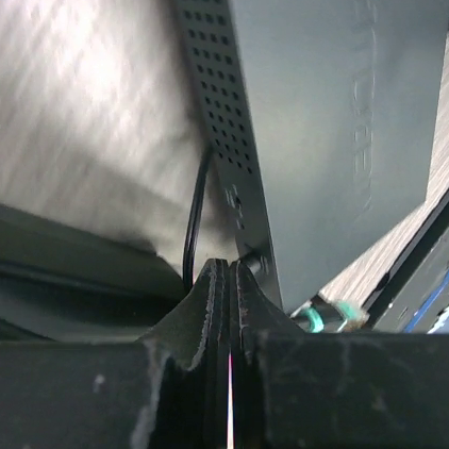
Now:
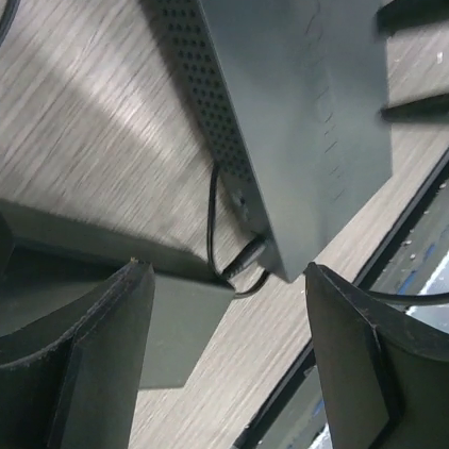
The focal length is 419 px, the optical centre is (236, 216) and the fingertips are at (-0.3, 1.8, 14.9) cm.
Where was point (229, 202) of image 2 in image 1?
[219, 198]
